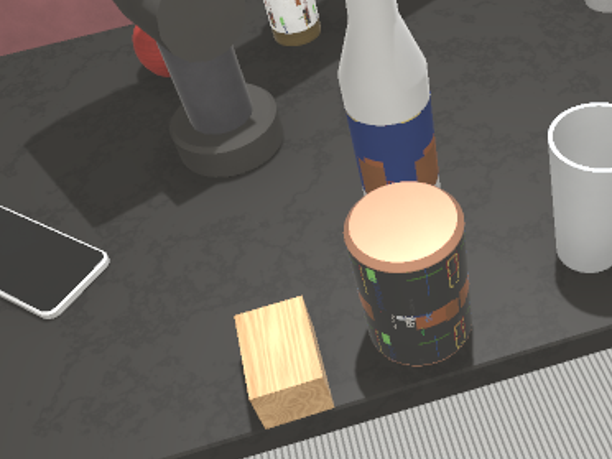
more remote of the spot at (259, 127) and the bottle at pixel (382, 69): The spot at (259, 127).
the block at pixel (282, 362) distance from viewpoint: 49cm.
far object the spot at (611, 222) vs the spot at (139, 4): The spot at (139, 4).
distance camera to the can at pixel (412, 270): 43cm.
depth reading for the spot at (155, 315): 60cm.
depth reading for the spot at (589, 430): 140cm.
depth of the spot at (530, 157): 63cm.
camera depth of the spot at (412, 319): 47cm.
